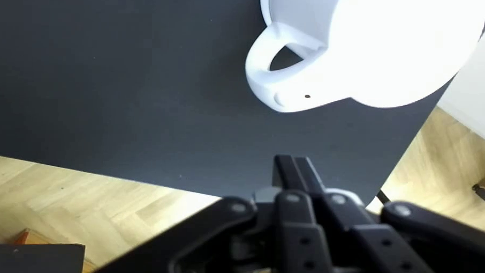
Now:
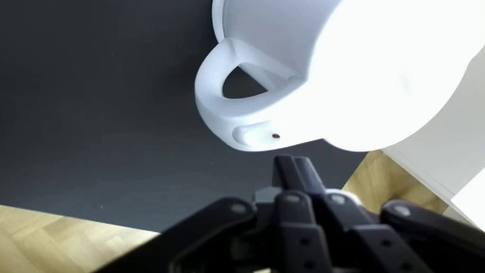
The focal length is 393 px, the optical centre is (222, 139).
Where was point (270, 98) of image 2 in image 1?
[301, 66]
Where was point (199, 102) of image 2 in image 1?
[249, 77]
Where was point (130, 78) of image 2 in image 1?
[196, 65]
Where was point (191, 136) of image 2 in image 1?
[251, 112]
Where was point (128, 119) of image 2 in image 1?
[197, 100]
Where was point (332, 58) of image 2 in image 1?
[349, 27]
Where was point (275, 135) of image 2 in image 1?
[307, 96]
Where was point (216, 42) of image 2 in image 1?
[265, 27]
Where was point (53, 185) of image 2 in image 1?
[141, 158]
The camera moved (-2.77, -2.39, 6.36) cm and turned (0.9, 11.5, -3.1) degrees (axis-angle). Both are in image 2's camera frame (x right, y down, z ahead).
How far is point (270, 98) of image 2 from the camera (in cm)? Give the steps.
In image 1: (301, 66)
Lens distortion: small
Without the rotation = (301, 66) rotated by (-0.9, -11.5, 3.1) degrees = (225, 76)
Disparity in x = 225 − 270 = -45 px
Pixels from centre = 225 − 222 = 3 px
Depth = (focal length × move right − pixels from centre × move ahead) ÷ disparity = (393 × (-2.77) − 3 × 6.36) ÷ (-45) = (-1088.61 − 19.08) ÷ (-45) = -1107.69 ÷ (-45) = 24.6 cm
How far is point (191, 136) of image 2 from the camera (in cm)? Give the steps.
In image 1: (251, 112)
Lens distortion: small
Without the rotation = (251, 112) rotated by (-0.9, -11.5, 3.1) degrees = (173, 118)
Disparity in x = 173 − 191 = -18 px
Pixels from centre = 173 − 222 = -49 px
Depth = (focal length × move right − pixels from centre × move ahead) ÷ disparity = (393 × (-2.77) − (-49) × 6.36) ÷ (-18) = (-1088.61 − (-311.64)) ÷ (-18) = -776.97 ÷ (-18) = 43.2 cm
